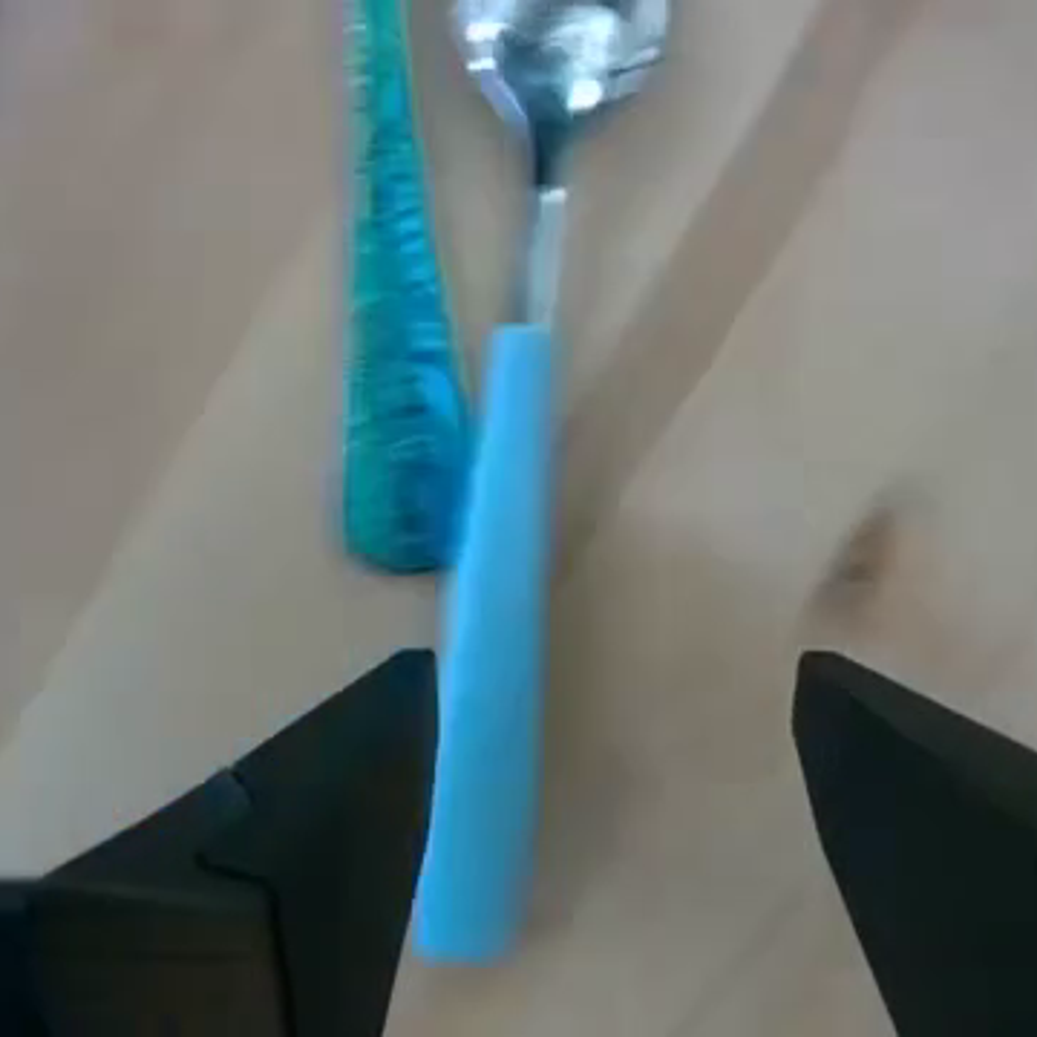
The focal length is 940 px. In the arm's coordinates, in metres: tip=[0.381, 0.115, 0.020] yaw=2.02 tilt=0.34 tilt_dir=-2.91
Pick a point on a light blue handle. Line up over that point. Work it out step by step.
Light blue handle: at (485, 793)
Going straight down, the gripper lands at: (592, 657)
Error right in the picture ≈ -0.015 m
Error up in the picture ≈ -0.018 m
Picture right, in the arm's axes = (cos(yaw), sin(yaw)) = (cos(2.02), sin(2.02)) = (-0.434, 0.901)
Picture up, in the arm's axes = (-sin(yaw), cos(yaw)) = (-0.901, -0.434)
Move = error right × picture right + error up × picture up = -0.015 × (-0.434, 0.901) + (-0.018) × (-0.901, -0.434) = (0.023, -0.006) m
New position = tip + move = (0.381, 0.115) + (0.023, -0.006) = (0.404, 0.109) m
Length of the move = √(0.023² + (-0.006)²) = 0.024 m
Lined up already (within 0.02 m)? 0.024 ≥ 0.02, so no
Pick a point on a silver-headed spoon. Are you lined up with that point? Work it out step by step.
Silver-headed spoon: at (563, 56)
Going straight down, the gripper lands at: (592, 657)
Error right in the picture ≈ -0.005 m
Error up in the picture ≈ 0.084 m
Picture right, in the arm's axes = (cos(yaw), sin(yaw)) = (cos(2.02), sin(2.02)) = (-0.434, 0.901)
Picture up, in the arm's axes = (-sin(yaw), cos(yaw)) = (-0.901, -0.434)
Move = error right × picture right + error up × picture up = -0.005 × (-0.434, 0.901) + 0.084 × (-0.901, -0.434) = (-0.074, -0.041) m
New position = tip + move = (0.381, 0.115) + (-0.074, -0.041) = (0.307, 0.074) m
Length of the move = √((-0.074)² + (-0.041)²) = 0.085 m
Lined up (within 0.02 m)? 0.085 ≥ 0.02, so no
